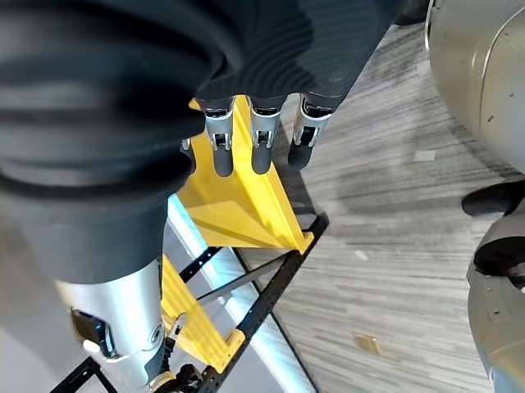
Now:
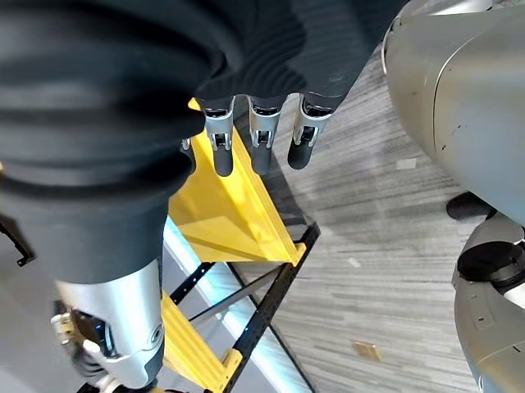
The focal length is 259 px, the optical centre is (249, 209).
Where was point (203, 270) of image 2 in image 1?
[210, 254]
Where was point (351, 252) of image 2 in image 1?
[359, 244]
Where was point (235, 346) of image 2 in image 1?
[238, 327]
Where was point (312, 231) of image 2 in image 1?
[320, 221]
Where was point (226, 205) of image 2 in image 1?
[237, 189]
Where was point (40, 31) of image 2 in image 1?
on the gripper
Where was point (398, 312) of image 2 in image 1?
[402, 307]
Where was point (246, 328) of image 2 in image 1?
[250, 311]
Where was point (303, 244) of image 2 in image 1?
[311, 233]
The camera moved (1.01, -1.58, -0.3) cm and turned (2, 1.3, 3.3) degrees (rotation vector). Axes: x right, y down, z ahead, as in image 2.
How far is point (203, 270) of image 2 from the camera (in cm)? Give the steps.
In image 1: (210, 254)
Lens distortion: small
Corrected for the turn = (210, 254) rotated by (-2, -1.3, -3.3) degrees = (207, 266)
Parallax in x = 207 - 203 = 4 px, too small to triangulate
Depth by eye ≈ 97.9 cm
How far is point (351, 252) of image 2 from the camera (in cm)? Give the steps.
In image 1: (359, 244)
Lens distortion: small
Corrected for the turn = (359, 244) rotated by (-2, -1.3, -3.3) degrees = (355, 247)
Parallax in y = 247 - 252 = -5 px, too small to triangulate
Depth by eye ≈ 80.8 cm
